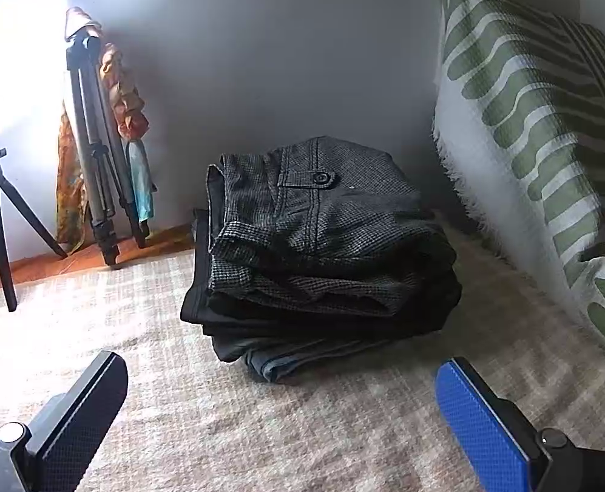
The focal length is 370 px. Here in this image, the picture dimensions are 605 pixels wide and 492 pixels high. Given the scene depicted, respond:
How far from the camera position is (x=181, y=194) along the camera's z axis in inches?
20.95

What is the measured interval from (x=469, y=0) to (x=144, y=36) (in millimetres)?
492

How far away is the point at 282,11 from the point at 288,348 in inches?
17.09

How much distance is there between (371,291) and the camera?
0.303m

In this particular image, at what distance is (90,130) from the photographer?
380 millimetres

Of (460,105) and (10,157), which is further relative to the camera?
(460,105)

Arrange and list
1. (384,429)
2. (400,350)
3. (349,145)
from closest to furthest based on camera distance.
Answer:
(384,429)
(400,350)
(349,145)

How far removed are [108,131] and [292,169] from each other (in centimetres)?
22.4

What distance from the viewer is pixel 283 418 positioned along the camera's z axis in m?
0.281

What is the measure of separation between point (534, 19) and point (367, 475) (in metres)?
0.732

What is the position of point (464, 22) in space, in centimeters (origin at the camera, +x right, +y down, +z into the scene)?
(26.5, -35.4, 49.3)

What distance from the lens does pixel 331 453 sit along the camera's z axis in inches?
9.98

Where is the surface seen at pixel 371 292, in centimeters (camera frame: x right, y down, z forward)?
(5.5, 3.7, 30.3)

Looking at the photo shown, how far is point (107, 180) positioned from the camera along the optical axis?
1.387 feet

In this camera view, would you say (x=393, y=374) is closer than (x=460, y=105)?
Yes

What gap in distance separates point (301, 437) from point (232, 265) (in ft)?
0.475

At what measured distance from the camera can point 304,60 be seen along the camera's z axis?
505mm

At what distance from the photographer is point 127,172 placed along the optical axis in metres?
0.436

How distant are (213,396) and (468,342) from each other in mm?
248

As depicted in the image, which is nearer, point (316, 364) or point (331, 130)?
point (316, 364)

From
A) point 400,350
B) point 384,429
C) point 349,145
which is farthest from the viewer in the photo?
point 349,145

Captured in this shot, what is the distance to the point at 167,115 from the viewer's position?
46.9 cm

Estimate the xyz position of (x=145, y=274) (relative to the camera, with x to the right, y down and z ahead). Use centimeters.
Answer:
(-19.1, 3.6, 43.9)
